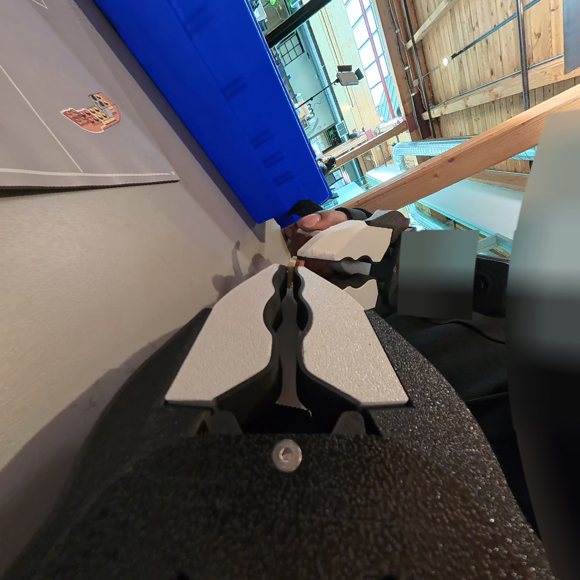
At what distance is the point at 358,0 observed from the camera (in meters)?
4.84

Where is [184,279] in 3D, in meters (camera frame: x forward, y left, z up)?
(0.164, 0.071, 0.007)

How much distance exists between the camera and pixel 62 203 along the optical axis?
0.361 ft

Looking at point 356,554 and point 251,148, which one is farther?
point 251,148

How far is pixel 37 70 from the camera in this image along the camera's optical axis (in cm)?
12.1

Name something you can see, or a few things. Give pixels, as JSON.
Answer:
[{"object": "thin tan plate", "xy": [292, 265]}]

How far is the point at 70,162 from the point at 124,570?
0.511 feet

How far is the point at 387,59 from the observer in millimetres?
4767

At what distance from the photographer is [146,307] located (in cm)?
12.9

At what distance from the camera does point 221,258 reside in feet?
0.71

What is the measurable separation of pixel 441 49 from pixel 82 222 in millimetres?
6244

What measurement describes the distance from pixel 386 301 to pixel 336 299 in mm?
139

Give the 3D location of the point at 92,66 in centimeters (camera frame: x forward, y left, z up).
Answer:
(15.9, 12.9, 14.6)

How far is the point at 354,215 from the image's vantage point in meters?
0.19

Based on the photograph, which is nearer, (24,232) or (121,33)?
(24,232)

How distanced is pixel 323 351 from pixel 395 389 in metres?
0.02

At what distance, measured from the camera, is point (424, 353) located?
0.920ft

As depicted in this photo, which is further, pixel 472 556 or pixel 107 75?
pixel 107 75
